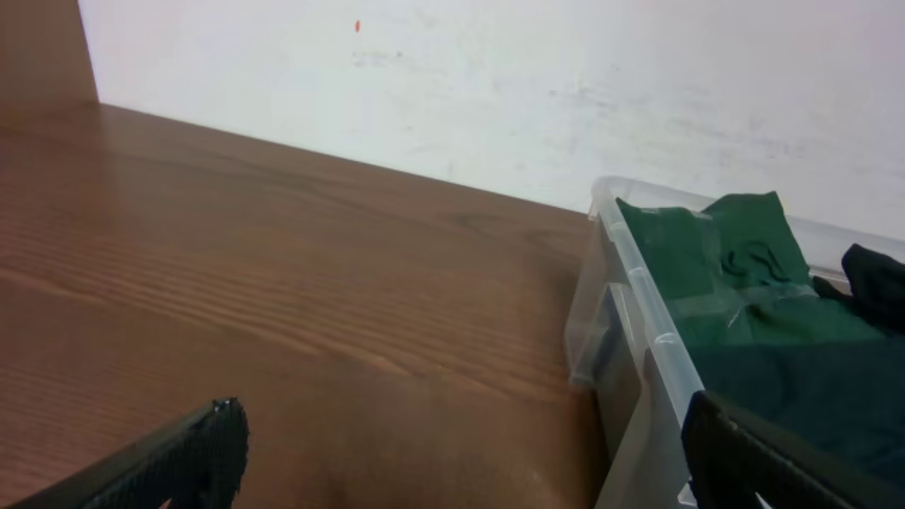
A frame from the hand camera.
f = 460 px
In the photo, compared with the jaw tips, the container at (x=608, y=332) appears higher.
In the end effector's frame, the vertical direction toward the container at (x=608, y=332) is down.
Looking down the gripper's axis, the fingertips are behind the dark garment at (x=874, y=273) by 0.21 m.
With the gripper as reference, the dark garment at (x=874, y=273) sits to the right.
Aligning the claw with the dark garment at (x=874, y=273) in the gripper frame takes 0.29 m right and 0.08 m down.
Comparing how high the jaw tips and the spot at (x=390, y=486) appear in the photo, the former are higher.
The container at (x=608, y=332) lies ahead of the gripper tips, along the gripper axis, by 0.18 m.
